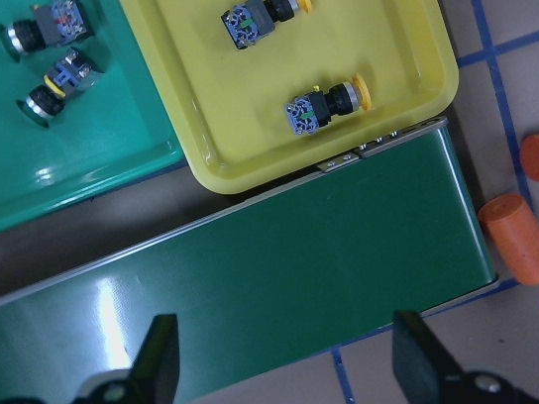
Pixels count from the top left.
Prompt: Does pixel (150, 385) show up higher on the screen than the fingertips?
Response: no

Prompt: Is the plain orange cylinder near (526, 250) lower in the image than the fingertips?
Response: no

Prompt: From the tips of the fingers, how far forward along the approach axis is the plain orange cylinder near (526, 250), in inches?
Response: about 10.9 inches

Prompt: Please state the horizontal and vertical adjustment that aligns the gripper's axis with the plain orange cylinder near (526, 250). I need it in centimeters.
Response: right 25.5 centimeters, then down 4.9 centimeters

